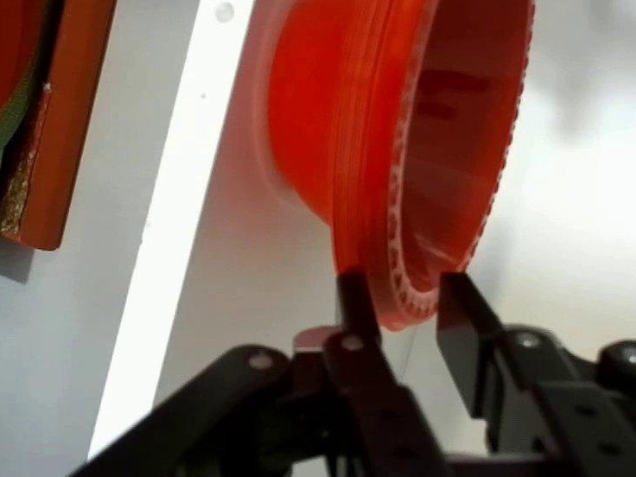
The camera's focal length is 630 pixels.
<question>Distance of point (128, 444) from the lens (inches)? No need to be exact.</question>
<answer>It's roughly 4 in from the lens.</answer>
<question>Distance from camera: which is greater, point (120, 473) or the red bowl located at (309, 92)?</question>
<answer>It's the red bowl located at (309, 92).</answer>
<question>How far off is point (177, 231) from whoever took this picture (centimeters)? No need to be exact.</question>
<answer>Estimated at 19 cm.</answer>
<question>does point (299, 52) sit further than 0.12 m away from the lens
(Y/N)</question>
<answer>Y</answer>
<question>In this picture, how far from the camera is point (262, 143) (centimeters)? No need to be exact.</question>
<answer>21 cm.</answer>
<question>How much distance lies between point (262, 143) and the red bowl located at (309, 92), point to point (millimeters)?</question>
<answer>My estimate is 27 mm.</answer>
